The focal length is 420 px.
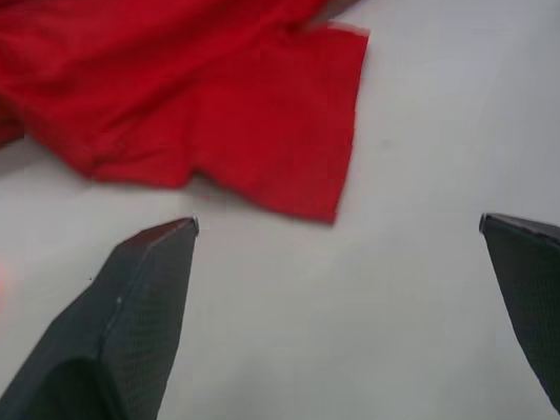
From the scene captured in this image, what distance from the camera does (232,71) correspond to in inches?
9.69

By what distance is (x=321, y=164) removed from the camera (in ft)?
0.64

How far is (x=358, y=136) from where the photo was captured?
0.21m

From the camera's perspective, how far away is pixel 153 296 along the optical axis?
0.07 m

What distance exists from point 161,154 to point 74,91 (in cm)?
6.6

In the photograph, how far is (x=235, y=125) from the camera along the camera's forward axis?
21.8 cm

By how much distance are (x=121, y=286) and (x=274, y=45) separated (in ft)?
0.74

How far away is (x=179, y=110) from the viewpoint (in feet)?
0.75

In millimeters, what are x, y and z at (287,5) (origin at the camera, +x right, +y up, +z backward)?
(5, 138, -273)

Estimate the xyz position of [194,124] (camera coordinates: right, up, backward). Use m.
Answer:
(-0.045, 0.045, -0.219)

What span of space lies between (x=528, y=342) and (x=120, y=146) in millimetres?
191

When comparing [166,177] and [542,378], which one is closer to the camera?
[542,378]

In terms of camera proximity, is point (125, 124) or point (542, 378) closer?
point (542, 378)

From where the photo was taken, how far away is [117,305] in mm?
62

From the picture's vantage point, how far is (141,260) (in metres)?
0.07

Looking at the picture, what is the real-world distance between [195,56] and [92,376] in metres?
0.23

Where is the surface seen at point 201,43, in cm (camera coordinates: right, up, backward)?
(-4.9, 10.4, -25.7)

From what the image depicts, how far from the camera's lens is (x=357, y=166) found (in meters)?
0.20

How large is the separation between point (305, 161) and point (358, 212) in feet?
0.12

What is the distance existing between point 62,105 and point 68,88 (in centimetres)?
1.2
